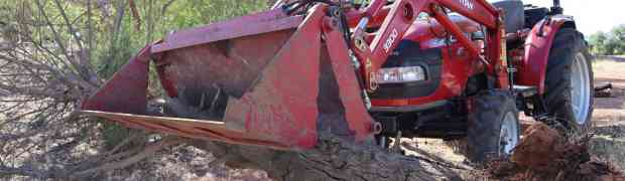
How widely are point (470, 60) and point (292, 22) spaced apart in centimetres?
210

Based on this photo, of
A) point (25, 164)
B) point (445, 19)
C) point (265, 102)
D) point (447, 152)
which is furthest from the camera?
point (447, 152)

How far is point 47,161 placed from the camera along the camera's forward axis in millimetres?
5363

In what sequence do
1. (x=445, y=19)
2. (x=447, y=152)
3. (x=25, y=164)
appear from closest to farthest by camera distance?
(x=445, y=19) < (x=25, y=164) < (x=447, y=152)

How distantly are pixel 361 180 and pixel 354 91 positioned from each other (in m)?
0.48

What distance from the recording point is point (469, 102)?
4684 mm

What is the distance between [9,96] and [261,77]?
3.53 m

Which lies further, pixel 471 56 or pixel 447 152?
pixel 447 152

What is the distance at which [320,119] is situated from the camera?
3357mm

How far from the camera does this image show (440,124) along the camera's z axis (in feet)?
16.0

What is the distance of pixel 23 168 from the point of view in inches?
186

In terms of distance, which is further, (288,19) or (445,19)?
(445,19)

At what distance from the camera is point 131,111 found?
14.7 feet

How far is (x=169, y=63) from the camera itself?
4.64 metres

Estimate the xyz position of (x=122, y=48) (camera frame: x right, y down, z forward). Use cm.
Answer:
(-182, -40, 593)

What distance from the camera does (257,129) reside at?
289cm

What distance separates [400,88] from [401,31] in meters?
0.74

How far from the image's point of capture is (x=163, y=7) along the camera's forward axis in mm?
6559

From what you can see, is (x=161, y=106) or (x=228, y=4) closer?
(x=161, y=106)

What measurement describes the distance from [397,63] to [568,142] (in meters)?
1.56

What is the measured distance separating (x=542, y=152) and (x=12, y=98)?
4681 millimetres

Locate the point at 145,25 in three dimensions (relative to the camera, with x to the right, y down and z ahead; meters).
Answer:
(-1.72, -0.67, 6.40)

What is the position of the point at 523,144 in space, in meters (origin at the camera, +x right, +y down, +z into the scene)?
(1.05, 0.27, 3.10)
